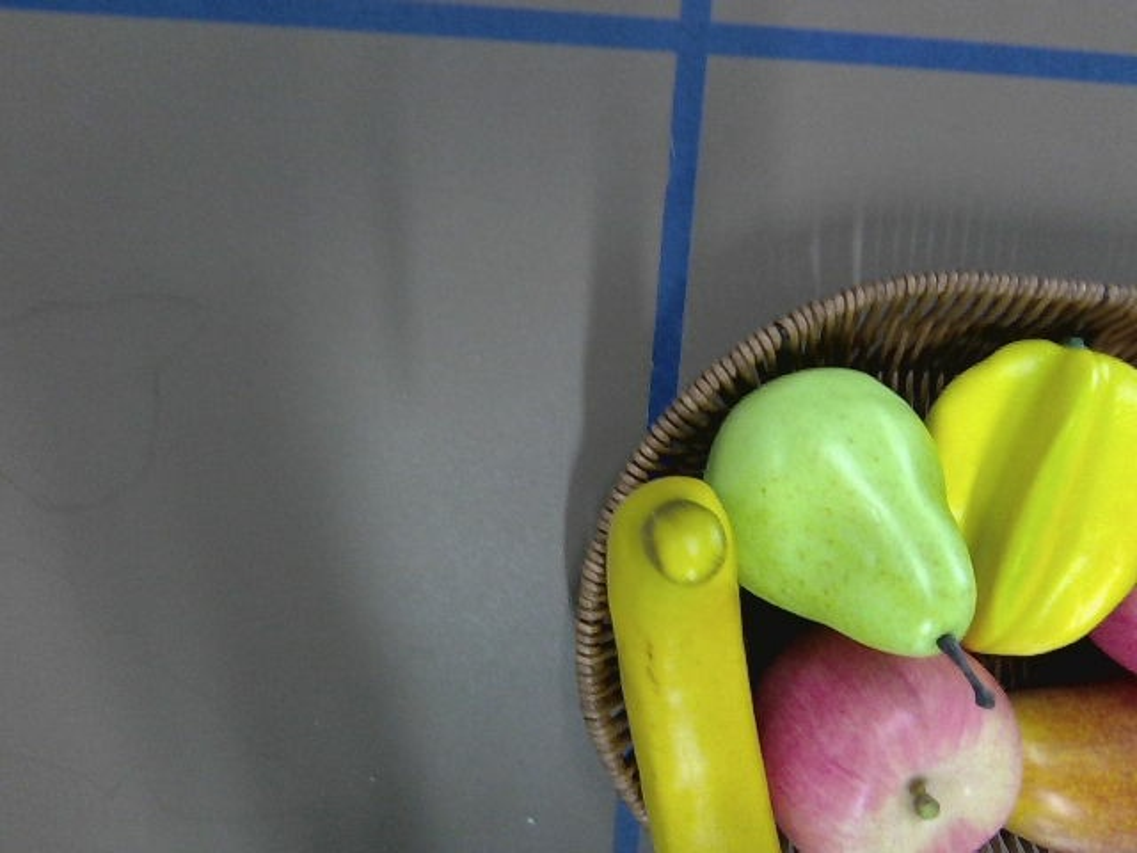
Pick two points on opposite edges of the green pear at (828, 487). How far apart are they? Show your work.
Real span ≈ 7.9 cm
Endpoints: (793, 374), (878, 648)
Span in pixels = √((878 - 793)² + (648 - 374)²) = 287 px
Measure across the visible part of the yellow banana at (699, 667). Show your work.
Real span ≈ 3.6 cm
Endpoints: (622, 679), (745, 661)
Span in pixels = √((745 - 622)² + (679 - 661)²) = 124 px
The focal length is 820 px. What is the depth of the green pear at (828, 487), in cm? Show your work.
Distance from the camera = focal length × real span / span in pixels = 820 × 7.9 / 287 = 22.6 cm
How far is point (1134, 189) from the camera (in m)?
0.29
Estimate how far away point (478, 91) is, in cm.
25.9
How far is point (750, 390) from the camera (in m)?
0.26
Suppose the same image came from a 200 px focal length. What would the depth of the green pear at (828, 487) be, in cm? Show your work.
Distance from the camera = focal length × real span / span in pixels = 200 × 7.9 / 287 = 5.5 cm
